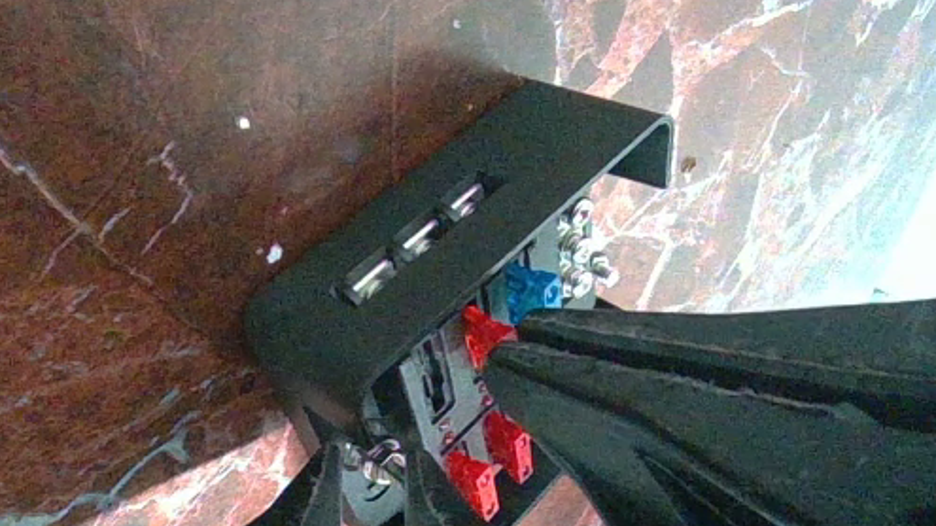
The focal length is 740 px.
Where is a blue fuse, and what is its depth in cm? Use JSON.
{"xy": [532, 288], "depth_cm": 14.1}
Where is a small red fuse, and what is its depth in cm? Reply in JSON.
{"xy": [486, 335], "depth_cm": 13.9}
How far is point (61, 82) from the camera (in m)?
0.094
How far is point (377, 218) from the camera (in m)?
0.138
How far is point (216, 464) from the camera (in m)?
0.148
